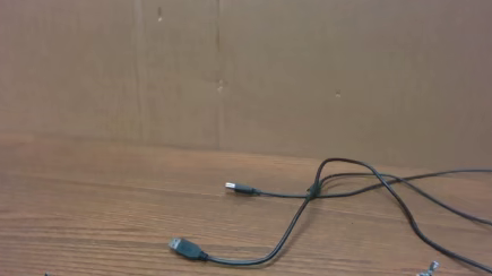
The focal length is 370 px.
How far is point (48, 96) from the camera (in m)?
0.70
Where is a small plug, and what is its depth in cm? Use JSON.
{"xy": [183, 246], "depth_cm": 39.6}
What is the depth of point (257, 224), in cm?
45.0
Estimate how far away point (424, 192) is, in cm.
51.8
